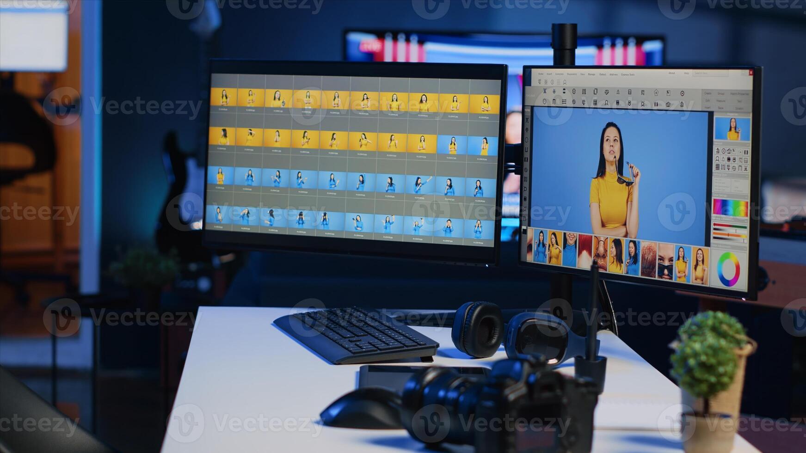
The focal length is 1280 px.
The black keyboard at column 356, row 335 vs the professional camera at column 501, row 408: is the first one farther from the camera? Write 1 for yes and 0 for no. 1
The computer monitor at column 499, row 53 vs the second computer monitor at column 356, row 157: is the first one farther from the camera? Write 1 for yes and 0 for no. 1
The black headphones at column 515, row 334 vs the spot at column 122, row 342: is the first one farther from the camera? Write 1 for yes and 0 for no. 0
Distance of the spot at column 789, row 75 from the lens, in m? 5.069 meters
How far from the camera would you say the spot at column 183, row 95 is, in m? 4.289 meters
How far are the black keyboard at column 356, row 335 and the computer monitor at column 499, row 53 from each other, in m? 2.859 meters
